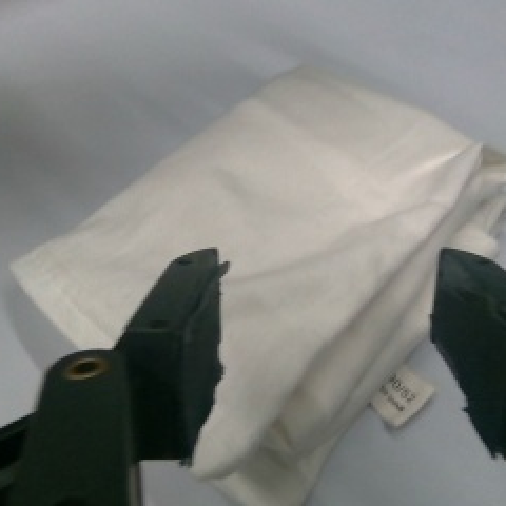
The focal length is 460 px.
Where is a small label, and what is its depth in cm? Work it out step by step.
Pixel: (401, 395)
Edges: (381, 417), (420, 378)
Size in pixels = sqrt((420 - 381)^2 + (417 - 378)^2) = 55 px
Physical size: about 2.1 cm
Depth = focal length * physical size / size in pixels = 460 * 2.1 / 55 = 17.6 cm
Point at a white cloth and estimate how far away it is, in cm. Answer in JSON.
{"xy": [327, 184], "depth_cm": 19.2}
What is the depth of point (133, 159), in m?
0.24
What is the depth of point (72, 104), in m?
0.27
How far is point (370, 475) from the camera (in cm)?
14.9
